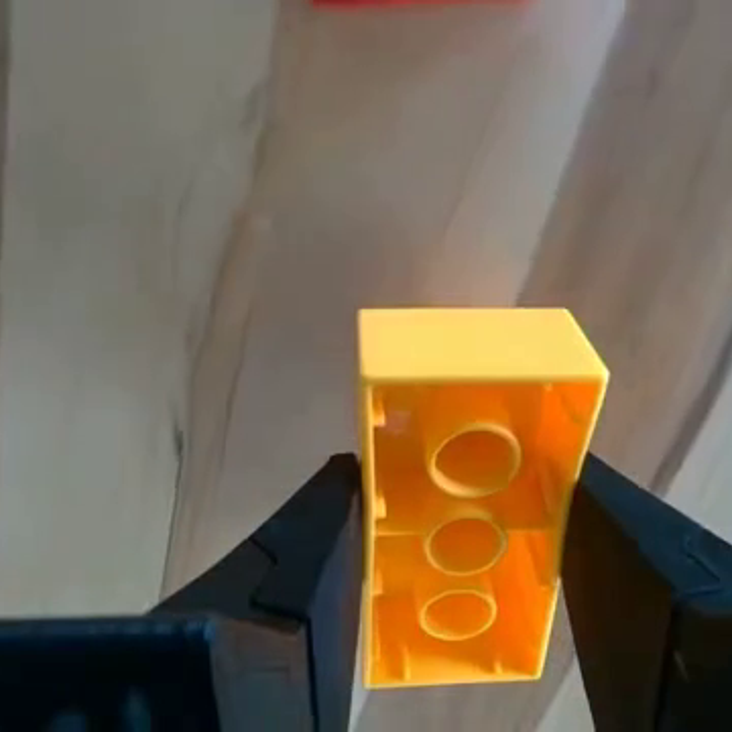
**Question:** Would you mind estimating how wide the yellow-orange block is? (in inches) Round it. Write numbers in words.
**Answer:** One inch

